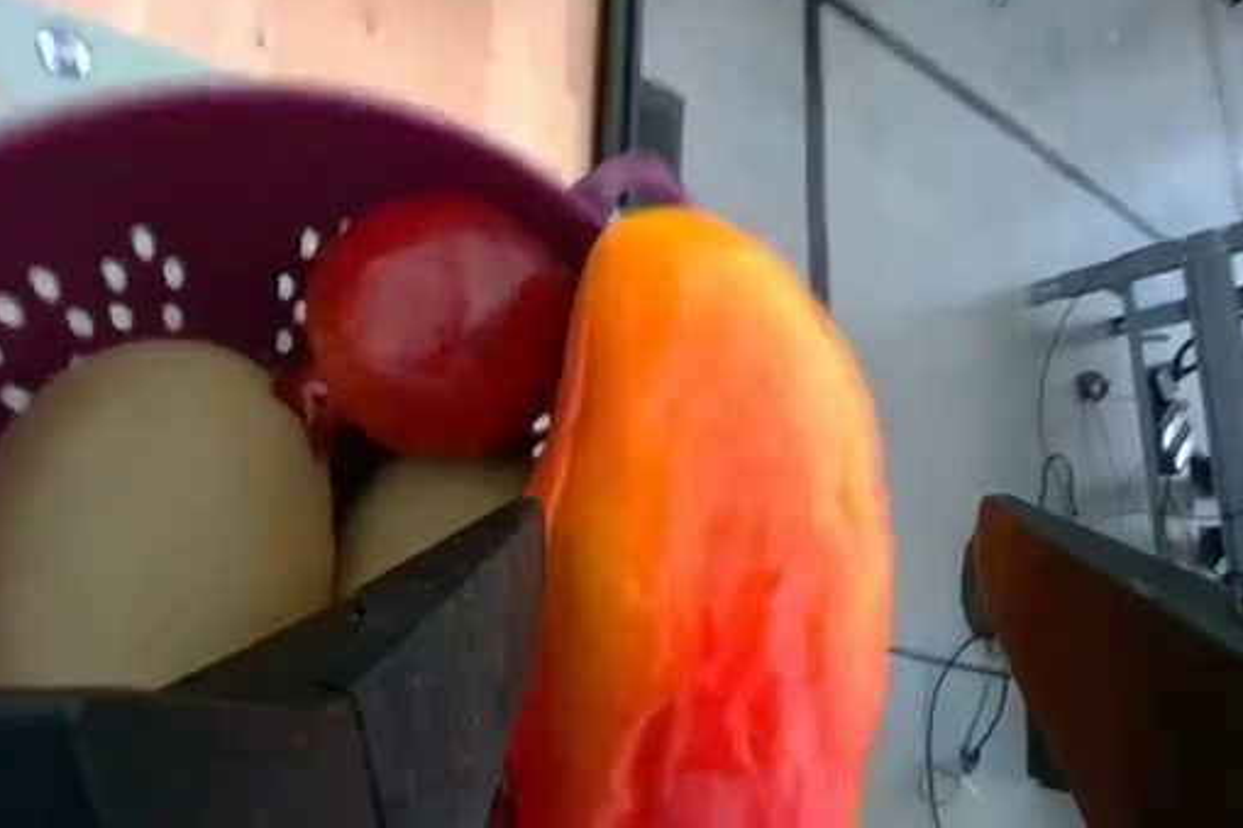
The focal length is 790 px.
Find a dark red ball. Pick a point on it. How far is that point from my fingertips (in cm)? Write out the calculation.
Where the fingertips would meet: pixel (761, 531), depth ~ 10.9 cm
Dark red ball: pixel (426, 318), depth ~ 12.9 cm
Forward = object depth - fingertip depth = 12.9 - 10.9 = 2.0 cm
Right of the fingertips ~ -5.3 cm
Down from the fingertips ~ -3.1 cm
Total distance = sqrt(forward**2 + right**2 + down**2) = sqrt(2.0**2 + (-5.3)**2 + (-3.1)**2) = 6.5 cm
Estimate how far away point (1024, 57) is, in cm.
288.3
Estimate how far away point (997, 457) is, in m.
2.250
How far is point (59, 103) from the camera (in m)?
0.161
